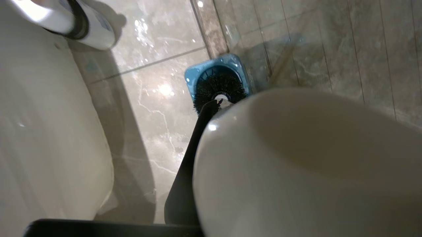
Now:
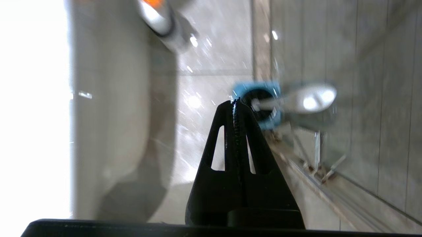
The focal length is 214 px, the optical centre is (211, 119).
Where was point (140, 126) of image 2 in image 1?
[96, 149]
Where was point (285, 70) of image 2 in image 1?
[241, 32]
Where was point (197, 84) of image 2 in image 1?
[145, 78]
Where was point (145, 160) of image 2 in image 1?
[119, 181]
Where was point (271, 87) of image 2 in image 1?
[228, 60]
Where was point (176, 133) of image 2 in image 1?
[143, 141]
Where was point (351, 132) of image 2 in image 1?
[329, 80]
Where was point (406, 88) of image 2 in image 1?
[375, 14]
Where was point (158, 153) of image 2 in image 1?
[129, 170]
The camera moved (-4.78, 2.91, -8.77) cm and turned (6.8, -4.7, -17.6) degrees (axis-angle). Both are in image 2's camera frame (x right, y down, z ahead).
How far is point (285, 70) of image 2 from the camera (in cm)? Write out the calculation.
In image 1: (241, 32)
Lens distortion: small
With the camera's turn undone = (241, 32) rotated by (-6.8, 4.7, 17.6) degrees = (278, 74)
Shift in x = 278 - 285 = -7 px, too small to triangulate
Estimated depth ≈ 60.6 cm
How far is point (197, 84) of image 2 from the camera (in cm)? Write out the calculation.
In image 1: (145, 78)
Lens distortion: small
With the camera's turn undone = (145, 78) rotated by (-6.8, 4.7, 17.6) degrees = (176, 89)
Shift in x = 176 - 197 = -21 px
Pixels from centre = 176 - 211 = -35 px
Depth = (focal length * move right - pixels from centre * move ahead) / shift = (214 * (-4.78) - (-35) * (-8.77)) / (-21) = (-1022.92 - 306.95) / (-21) = -1329.87 / (-21) = 63.3 cm
